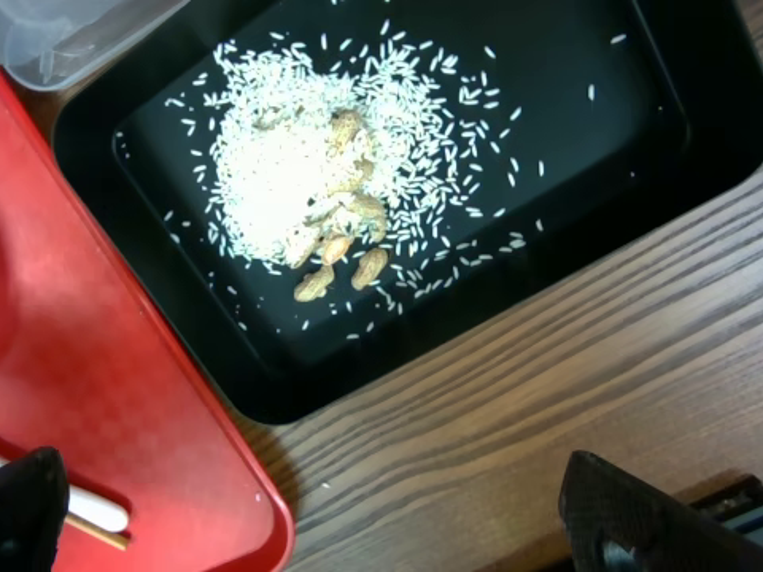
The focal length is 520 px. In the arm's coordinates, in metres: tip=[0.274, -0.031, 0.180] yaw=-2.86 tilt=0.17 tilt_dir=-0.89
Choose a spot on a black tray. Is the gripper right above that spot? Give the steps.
Black tray: at (647, 150)
Going straight down, the gripper lands at: (338, 258)
Offset right in the picture: about 0.148 m
Offset up in the picture: about 0.055 m
Picture right, in the arm's axes = (cos(yaw), sin(yaw)) = (cos(-2.86), sin(-2.86)) = (-0.961, -0.278)
Picture up, in the arm's axes = (-sin(yaw), cos(yaw)) = (0.278, -0.961)
Move = offset right * picture right + offset up * picture up = 0.148 * (-0.961, -0.278) + 0.055 * (0.278, -0.961) = (-0.127, -0.094) m
Target = tip + move = (0.274, -0.031) + (-0.127, -0.094) = (0.147, -0.125) m
Distance to move = sqrt((-0.127)^2 + (-0.094)^2) = 0.158 m
Lined up (within 0.02 m)? 0.158 >= 0.02, so no
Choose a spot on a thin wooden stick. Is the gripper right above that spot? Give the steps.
Thin wooden stick: at (118, 541)
Going straight down, the gripper lands at: (338, 258)
Offset right in the picture: about -0.144 m
Offset up in the picture: about -0.197 m
Picture right, in the arm's axes = (cos(yaw), sin(yaw)) = (cos(-2.86), sin(-2.86)) = (-0.961, -0.278)
Picture up, in the arm's axes = (-sin(yaw), cos(yaw)) = (0.278, -0.961)
Move = offset right * picture right + offset up * picture up = -0.144 * (-0.961, -0.278) + (-0.197) * (0.278, -0.961) = (0.084, 0.229) m
Target = tip + move = (0.274, -0.031) + (0.084, 0.229) = (0.358, 0.198) m
Distance to move = sqrt(0.084^2 + 0.229^2) = 0.244 m
Lined up (within 0.02 m)? 0.244 >= 0.02, so no
